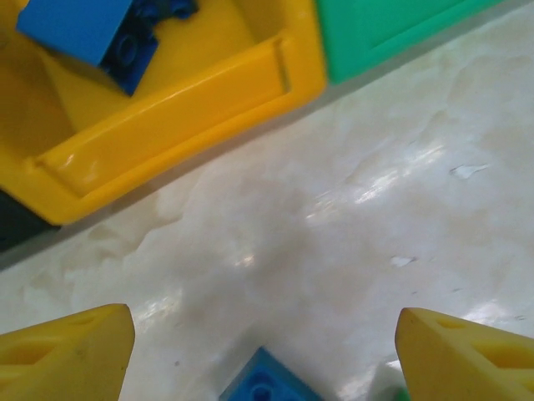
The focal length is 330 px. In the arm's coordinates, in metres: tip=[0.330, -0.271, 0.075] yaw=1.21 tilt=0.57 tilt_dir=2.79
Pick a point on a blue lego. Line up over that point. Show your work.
Blue lego: at (263, 387)
Going straight down, the gripper lands at: (264, 291)
Offset right in the picture ~ -0.001 m
Offset up in the picture ~ -0.035 m
Picture right, in the arm's axes = (cos(yaw), sin(yaw)) = (cos(1.21), sin(1.21)) = (0.353, 0.936)
Picture up, in the arm's axes = (-sin(yaw), cos(yaw)) = (-0.936, 0.353)
Move = offset right * picture right + offset up * picture up = -0.001 * (0.353, 0.936) + (-0.035) * (-0.936, 0.353) = (0.032, -0.013) m
New position = tip + move = (0.330, -0.271) + (0.032, -0.013) = (0.362, -0.284) m
Distance to move = sqrt(0.032**2 + (-0.013)**2) = 0.035 m
Lined up to begin with (within 0.02 m)? 0.035 >= 0.02, so no
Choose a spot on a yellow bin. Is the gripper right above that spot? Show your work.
Yellow bin: at (168, 138)
Going straight down, the gripper lands at: (264, 291)
Offset right in the picture ~ -0.037 m
Offset up in the picture ~ 0.060 m
Picture right, in the arm's axes = (cos(yaw), sin(yaw)) = (cos(1.21), sin(1.21)) = (0.353, 0.936)
Picture up, in the arm's axes = (-sin(yaw), cos(yaw)) = (-0.936, 0.353)
Move = offset right * picture right + offset up * picture up = -0.037 * (0.353, 0.936) + 0.060 * (-0.936, 0.353) = (-0.069, -0.013) m
New position = tip + move = (0.330, -0.271) + (-0.069, -0.013) = (0.261, -0.284) m
Distance to move = sqrt((-0.069)**2 + (-0.013)**2) = 0.070 m
Lined up (within 0.02 m)? 0.070 >= 0.02, so no
